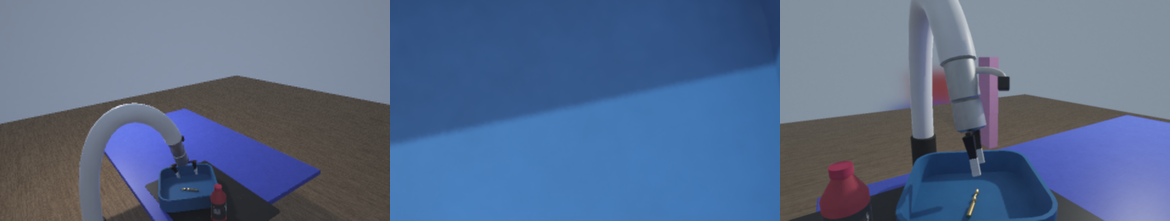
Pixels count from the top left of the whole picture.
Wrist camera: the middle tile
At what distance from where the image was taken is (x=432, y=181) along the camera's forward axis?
215 millimetres

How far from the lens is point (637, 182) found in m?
0.238

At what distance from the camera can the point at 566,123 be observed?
0.230 meters

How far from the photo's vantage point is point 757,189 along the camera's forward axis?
252 millimetres

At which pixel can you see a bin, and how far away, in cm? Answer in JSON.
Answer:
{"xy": [514, 123], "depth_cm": 22.5}

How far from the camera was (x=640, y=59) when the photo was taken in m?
0.240

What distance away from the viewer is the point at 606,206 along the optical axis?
0.234 meters
